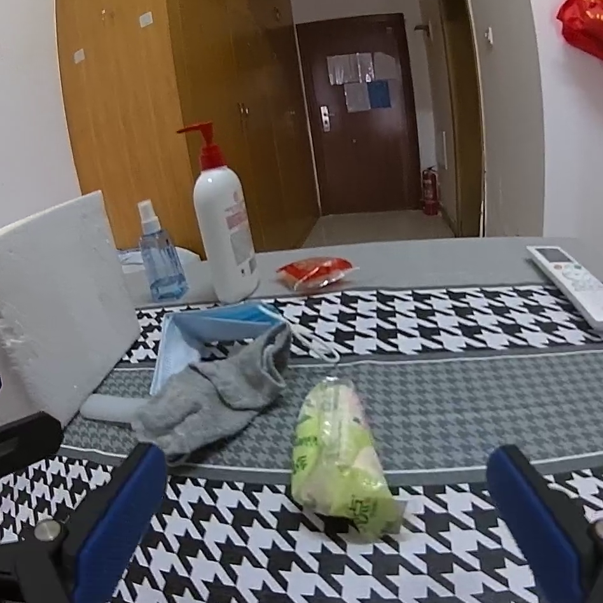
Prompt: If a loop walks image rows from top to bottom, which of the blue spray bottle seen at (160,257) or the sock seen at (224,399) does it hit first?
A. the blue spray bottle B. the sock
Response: A

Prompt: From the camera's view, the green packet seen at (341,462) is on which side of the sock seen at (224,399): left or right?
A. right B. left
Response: A

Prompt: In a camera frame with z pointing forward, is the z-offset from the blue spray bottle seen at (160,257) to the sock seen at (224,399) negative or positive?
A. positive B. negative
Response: B

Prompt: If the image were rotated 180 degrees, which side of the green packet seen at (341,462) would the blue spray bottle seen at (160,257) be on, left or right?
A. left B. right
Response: B

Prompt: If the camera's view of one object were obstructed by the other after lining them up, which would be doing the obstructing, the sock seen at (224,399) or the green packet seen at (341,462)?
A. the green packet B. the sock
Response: A

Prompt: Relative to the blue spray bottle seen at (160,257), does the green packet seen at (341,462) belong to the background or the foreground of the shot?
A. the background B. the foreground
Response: B

